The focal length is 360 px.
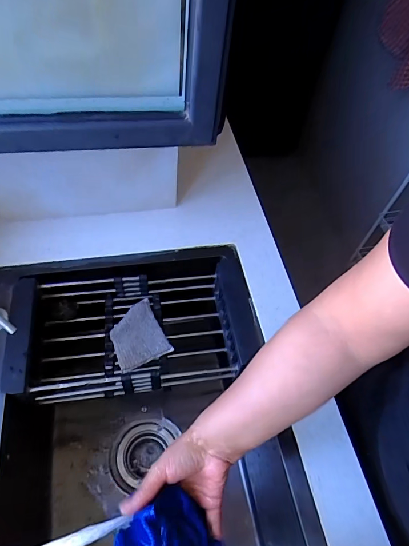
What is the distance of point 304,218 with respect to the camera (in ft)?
5.194

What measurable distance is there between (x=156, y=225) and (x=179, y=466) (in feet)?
1.428

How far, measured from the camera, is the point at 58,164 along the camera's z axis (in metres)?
0.609

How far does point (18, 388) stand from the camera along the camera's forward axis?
49.3 cm

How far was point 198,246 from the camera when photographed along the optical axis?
67.8 centimetres

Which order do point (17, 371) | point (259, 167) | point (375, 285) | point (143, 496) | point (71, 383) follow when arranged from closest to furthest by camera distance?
point (375, 285)
point (143, 496)
point (17, 371)
point (71, 383)
point (259, 167)

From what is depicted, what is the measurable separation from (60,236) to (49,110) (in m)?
0.223

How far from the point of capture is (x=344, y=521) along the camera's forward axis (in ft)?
1.419

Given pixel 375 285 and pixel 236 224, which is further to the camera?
pixel 236 224

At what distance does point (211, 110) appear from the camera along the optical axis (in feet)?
1.691

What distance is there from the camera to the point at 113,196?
0.692 meters

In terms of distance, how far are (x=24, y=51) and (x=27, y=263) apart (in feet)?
2.165

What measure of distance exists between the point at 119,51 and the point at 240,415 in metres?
0.945

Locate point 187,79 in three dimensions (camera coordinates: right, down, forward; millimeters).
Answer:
(-24, -257, 488)

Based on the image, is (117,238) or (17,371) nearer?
(17,371)

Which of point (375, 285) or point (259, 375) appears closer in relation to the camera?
point (375, 285)

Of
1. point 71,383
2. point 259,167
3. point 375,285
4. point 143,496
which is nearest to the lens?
point 375,285

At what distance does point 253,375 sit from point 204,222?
1.251 feet

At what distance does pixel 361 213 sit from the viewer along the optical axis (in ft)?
5.014

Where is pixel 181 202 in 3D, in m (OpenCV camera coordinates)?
(-0.047, -0.143, 0.742)

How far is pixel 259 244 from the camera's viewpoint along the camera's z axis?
69.0 cm

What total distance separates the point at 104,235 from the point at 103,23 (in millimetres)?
542

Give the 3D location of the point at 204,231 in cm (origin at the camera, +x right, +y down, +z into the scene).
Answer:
(-0.1, -8.0, 69.9)
